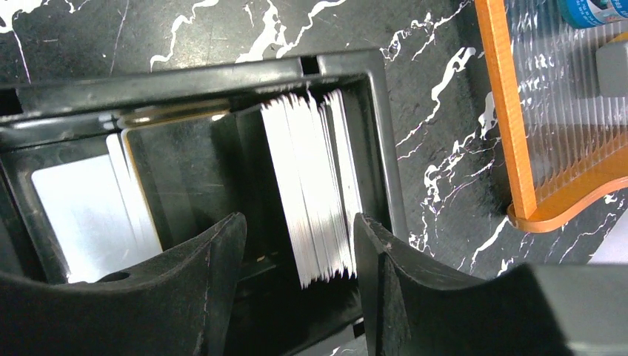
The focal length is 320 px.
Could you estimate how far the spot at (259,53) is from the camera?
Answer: approximately 186 mm
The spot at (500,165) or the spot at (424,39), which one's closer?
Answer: the spot at (424,39)
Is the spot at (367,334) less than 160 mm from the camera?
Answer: yes
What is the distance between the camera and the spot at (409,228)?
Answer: approximately 251 mm
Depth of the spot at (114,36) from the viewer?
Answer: approximately 159 mm
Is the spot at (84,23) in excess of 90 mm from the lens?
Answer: yes
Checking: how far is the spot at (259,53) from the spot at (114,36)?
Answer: approximately 73 mm
